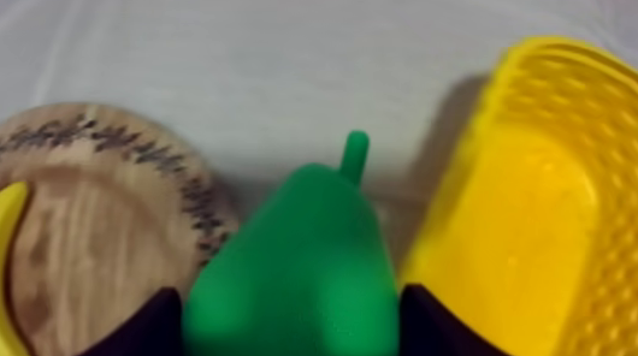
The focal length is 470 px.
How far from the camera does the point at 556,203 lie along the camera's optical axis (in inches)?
12.56

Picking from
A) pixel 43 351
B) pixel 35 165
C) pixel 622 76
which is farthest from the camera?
pixel 35 165

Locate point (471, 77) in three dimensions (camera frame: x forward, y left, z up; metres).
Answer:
(0.341, -0.117, 0.078)

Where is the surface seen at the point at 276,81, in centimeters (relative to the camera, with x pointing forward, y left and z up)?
(33.0, 3.0, 6.9)

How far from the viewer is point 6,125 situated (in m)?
0.300

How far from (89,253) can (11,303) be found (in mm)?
79

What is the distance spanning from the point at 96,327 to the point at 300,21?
26.7 cm

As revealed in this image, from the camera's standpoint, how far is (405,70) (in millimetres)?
338

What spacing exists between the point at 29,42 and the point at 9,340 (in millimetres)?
242

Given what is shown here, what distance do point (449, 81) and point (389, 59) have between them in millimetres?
48

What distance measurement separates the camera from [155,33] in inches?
13.18

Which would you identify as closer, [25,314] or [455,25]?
[25,314]

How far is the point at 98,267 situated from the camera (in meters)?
0.288

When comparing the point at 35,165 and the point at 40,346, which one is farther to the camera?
the point at 35,165

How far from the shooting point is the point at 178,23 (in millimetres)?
338

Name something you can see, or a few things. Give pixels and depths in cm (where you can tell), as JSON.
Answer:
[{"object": "wooden board", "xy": [72, 235], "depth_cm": 29.3}, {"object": "basket", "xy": [566, 211], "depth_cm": 31.8}, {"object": "pear", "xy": [295, 297]}]

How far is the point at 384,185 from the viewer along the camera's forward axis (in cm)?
31.6

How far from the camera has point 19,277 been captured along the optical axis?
0.932ft
